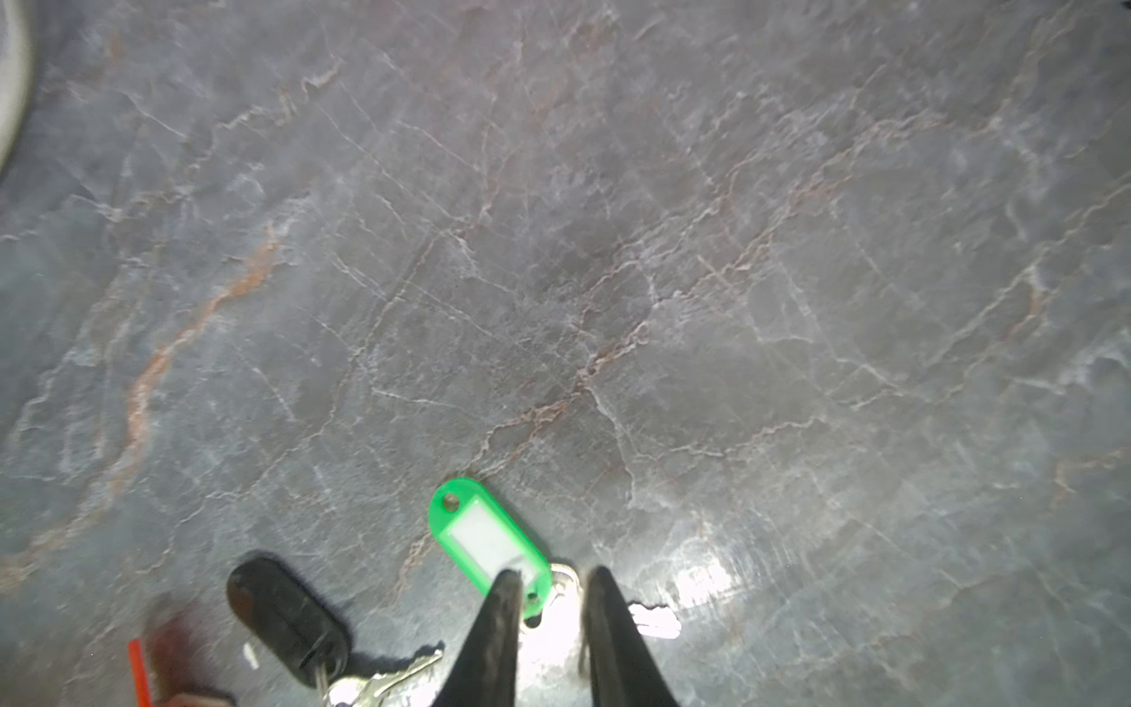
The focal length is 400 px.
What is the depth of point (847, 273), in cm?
12.7
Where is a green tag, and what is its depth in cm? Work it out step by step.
Location: (477, 534)
Opposite edges: (438, 489), (542, 608)
Span in the image = sqrt((542 - 438)^2 + (608 - 489)^2) = 158 px
Real span ≈ 5.0 cm
Depth = focal length * real span / span in the image = 400 * 5.0 / 158 = 12.7 cm
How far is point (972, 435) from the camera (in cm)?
12.5
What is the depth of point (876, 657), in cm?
12.7
